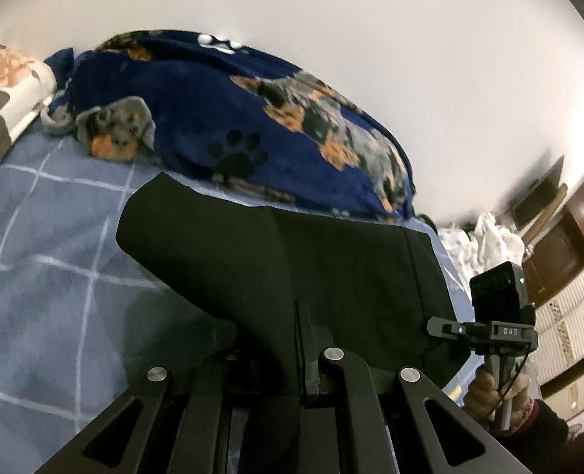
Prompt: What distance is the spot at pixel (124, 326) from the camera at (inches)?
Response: roughly 6.3 inches

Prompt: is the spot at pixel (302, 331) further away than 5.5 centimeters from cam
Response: yep

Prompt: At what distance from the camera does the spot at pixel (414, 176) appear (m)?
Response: roughly 0.739 meters

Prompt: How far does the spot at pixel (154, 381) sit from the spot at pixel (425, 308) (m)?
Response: roughly 0.229 meters

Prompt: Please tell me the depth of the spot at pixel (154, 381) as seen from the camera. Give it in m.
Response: roughly 0.058 meters

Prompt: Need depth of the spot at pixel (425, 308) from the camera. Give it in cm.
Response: roughly 20.8 centimeters

